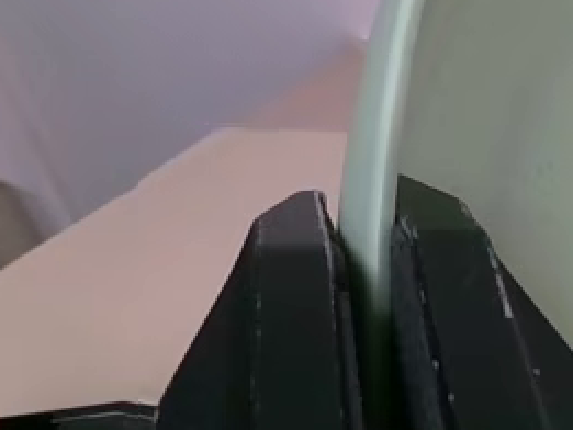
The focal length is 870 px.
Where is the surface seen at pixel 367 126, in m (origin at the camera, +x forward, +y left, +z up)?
(0.083, -0.008, 0.009)

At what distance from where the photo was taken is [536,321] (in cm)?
7.1

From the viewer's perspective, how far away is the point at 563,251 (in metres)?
0.128

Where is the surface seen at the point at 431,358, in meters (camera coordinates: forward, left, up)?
(0.067, -0.011, -0.011)

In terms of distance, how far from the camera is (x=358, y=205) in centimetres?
8.1

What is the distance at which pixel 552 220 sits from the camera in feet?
0.418

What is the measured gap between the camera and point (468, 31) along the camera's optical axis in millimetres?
118

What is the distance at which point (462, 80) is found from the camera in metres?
0.117

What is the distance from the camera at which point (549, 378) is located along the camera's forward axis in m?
0.067

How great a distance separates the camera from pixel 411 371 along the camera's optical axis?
71 mm

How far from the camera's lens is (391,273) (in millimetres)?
78
